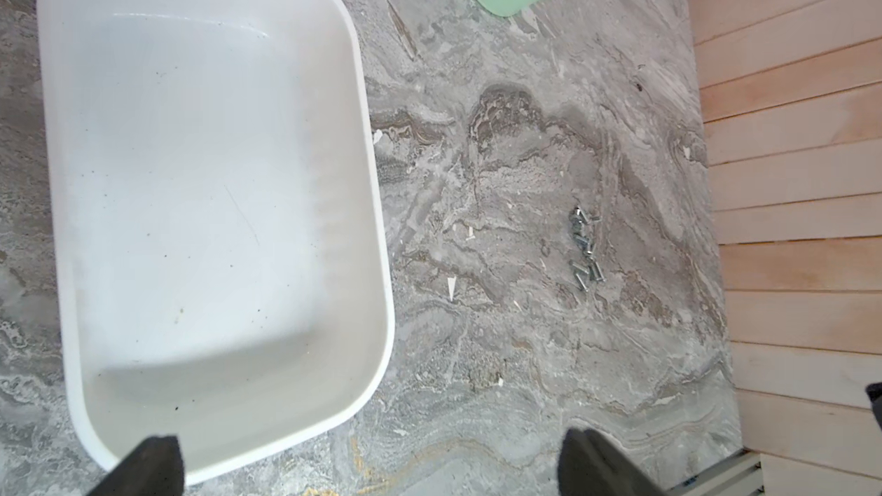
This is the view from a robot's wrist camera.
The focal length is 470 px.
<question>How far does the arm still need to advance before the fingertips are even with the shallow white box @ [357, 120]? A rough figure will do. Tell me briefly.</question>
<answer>The shallow white box @ [357, 120]: 0.21 metres.</answer>
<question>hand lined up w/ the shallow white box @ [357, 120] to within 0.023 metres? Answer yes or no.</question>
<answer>Yes.</answer>
